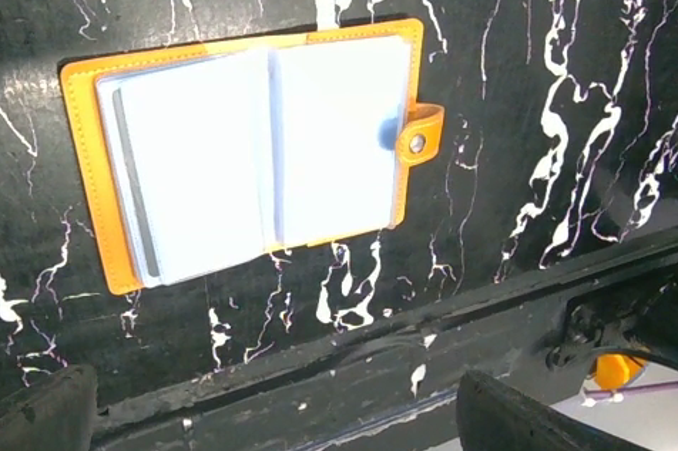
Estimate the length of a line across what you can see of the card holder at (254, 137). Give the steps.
True span ~ 9.7 cm
Edges: (238, 41), (286, 246)
Span in the image = sqrt((286 - 238)**2 + (246 - 41)**2) = 211 px
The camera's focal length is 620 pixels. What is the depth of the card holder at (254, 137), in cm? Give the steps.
Distance = focal length * true span / span in the image = 620 * 9.7 / 211 = 28.5 cm
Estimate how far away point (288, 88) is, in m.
0.26
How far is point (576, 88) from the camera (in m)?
0.34
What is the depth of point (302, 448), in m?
0.42
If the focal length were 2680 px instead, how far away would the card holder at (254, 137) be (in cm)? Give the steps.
Distance = focal length * true span / span in the image = 2680 * 9.7 / 211 = 123.2 cm
